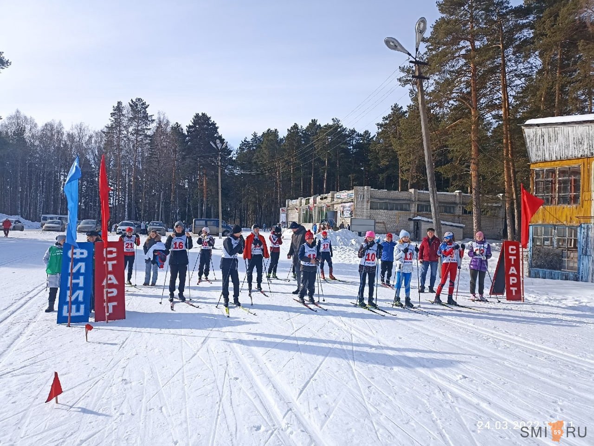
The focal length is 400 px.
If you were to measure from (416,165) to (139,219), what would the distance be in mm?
50991

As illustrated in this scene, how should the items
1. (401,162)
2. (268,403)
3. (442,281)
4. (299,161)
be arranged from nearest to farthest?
(268,403), (442,281), (401,162), (299,161)

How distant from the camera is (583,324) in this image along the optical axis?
8.80 metres

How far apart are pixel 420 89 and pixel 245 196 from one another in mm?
55640

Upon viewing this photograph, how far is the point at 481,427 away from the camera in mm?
3996

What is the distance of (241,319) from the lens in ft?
26.9

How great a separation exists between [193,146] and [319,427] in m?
55.4

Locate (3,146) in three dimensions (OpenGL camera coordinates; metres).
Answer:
(-35.09, 9.15, -47.88)

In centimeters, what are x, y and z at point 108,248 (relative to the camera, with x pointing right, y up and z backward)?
(-384, -52, -816)

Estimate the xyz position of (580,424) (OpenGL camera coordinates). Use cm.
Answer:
(289, -206, -408)

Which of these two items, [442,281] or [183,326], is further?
[442,281]

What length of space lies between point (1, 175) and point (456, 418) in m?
74.9

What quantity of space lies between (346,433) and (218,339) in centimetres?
336

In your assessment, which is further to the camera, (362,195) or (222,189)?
(222,189)

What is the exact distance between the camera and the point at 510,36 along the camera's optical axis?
2320 cm

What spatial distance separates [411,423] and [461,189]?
165 feet

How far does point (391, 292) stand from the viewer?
12422 millimetres

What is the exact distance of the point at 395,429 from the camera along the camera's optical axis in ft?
12.8

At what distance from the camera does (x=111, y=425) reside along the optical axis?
3.85m

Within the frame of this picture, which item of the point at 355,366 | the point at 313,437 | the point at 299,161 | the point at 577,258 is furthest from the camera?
the point at 299,161

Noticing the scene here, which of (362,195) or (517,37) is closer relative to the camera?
(517,37)

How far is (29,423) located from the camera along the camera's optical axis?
12.6 ft

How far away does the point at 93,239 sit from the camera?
9.35m
